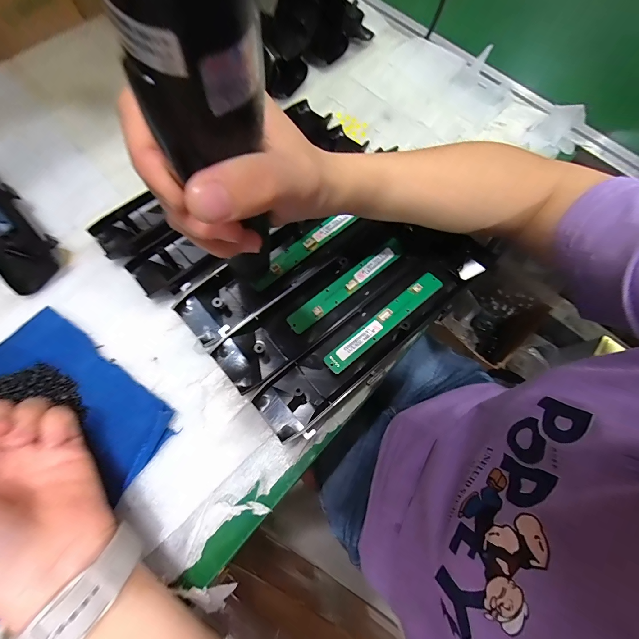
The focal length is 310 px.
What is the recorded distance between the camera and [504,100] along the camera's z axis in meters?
0.401

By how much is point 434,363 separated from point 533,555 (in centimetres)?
31.1

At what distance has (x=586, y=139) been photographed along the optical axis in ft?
1.271

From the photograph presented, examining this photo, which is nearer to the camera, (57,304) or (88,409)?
(88,409)

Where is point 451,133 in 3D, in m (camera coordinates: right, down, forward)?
(0.160, -0.225, 0.378)

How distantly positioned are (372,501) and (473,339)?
810 mm

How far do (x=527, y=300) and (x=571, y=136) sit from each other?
0.654 metres

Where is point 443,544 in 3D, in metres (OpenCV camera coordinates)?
(0.095, 0.172, 0.239)

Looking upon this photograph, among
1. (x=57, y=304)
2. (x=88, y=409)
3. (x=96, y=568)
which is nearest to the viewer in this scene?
(x=96, y=568)

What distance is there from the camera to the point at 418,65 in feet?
1.336

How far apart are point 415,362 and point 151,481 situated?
0.367 m

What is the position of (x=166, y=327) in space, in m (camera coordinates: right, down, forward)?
(-0.140, 0.007, 0.287)

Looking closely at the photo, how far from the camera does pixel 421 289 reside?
0.297m

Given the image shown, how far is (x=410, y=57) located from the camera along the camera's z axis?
16.25 inches

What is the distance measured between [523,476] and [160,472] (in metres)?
0.273

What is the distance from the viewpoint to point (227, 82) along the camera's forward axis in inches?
3.48

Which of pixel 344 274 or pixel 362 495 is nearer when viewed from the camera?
pixel 344 274

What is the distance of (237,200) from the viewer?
11.5 centimetres

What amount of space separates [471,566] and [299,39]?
533mm

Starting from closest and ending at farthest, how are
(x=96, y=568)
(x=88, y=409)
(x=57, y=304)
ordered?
(x=96, y=568), (x=88, y=409), (x=57, y=304)

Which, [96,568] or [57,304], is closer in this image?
[96,568]

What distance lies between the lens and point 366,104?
38.5cm

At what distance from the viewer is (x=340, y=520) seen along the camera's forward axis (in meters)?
0.424
